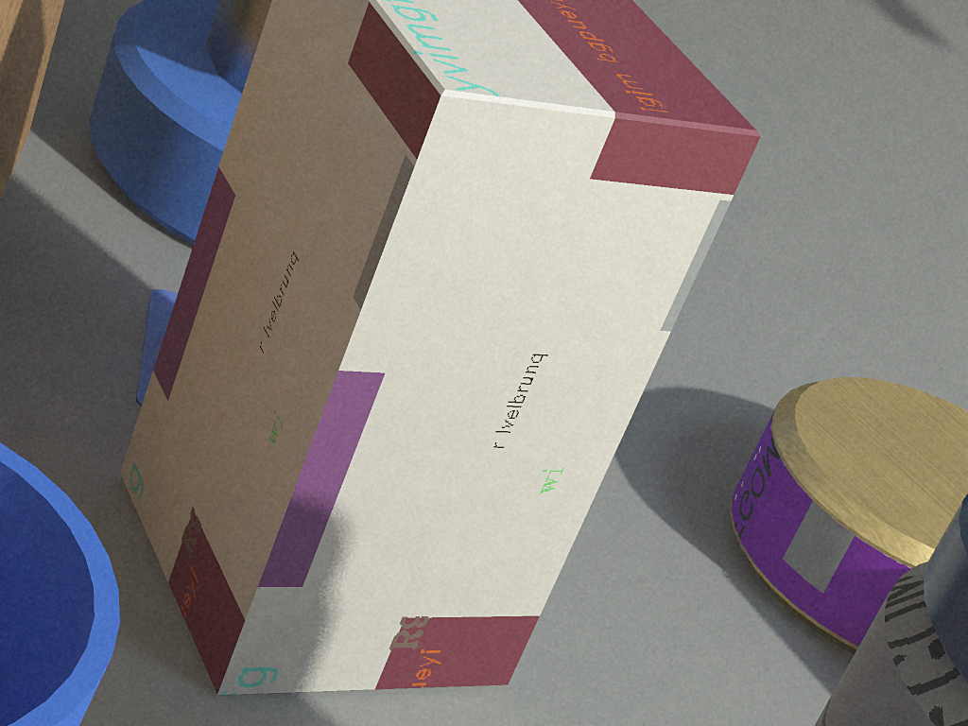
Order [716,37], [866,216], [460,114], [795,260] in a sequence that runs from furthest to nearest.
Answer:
[716,37], [866,216], [795,260], [460,114]

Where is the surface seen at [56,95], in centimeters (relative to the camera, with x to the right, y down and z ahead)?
(-12.1, -7.6, 60.6)

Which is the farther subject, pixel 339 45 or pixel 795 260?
pixel 795 260

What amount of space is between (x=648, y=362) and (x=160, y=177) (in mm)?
193

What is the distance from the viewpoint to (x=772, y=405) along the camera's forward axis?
23.61 inches

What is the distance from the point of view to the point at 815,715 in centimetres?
48.2

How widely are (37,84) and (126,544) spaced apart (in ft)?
0.526

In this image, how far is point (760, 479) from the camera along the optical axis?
520mm

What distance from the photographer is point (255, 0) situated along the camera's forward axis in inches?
21.93

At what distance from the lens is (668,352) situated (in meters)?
0.605

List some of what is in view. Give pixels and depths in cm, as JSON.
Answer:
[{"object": "box", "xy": [420, 329], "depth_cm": 38.1}]

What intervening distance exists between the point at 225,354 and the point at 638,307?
0.083 m

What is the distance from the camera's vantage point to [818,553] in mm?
501

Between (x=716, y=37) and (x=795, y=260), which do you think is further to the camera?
(x=716, y=37)

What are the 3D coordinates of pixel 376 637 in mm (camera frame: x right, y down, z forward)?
(-21, 55, 425)

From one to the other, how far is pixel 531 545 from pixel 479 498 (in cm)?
2.0

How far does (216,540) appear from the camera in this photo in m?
0.421

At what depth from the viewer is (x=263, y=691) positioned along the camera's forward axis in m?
0.422
